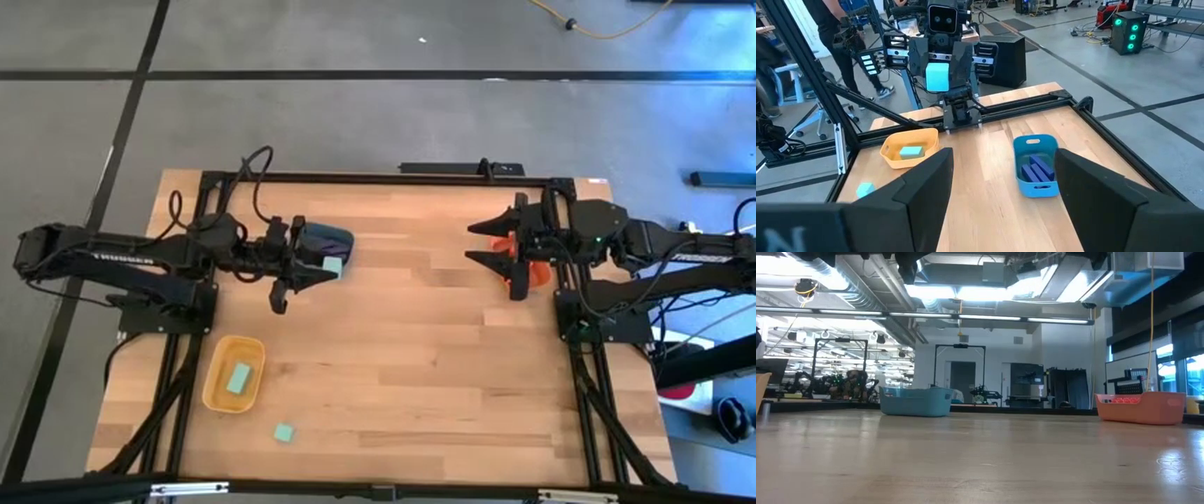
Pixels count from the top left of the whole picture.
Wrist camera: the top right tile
### Need to align with the blue tub located at x=1037, y=166: what's my horizontal and vertical correction?
Right by 12.4 cm / down by 22.2 cm.

### How deep is the blue tub located at x=1037, y=166 relative to the fingertips, in the gripper's pointing direction?
36.3 cm.

